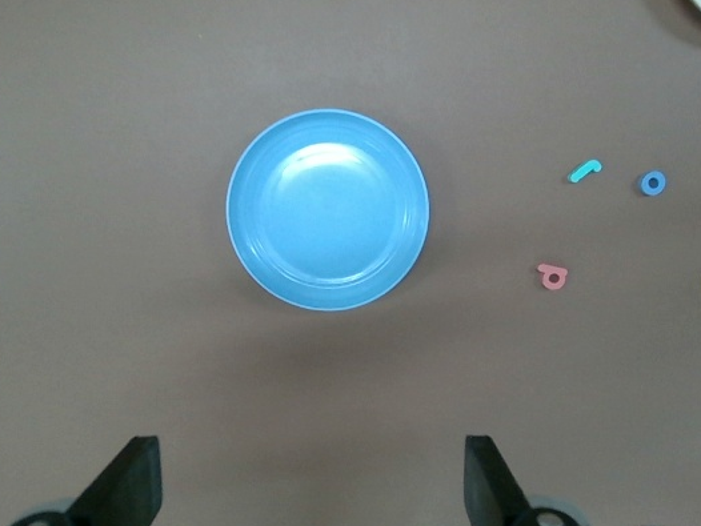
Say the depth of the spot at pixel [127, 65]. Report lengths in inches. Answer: Around 19.3 in
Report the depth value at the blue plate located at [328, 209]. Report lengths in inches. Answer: Around 20.5 in
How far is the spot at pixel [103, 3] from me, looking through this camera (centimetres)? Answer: Around 47.9 cm
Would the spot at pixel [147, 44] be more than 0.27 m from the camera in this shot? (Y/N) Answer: Y
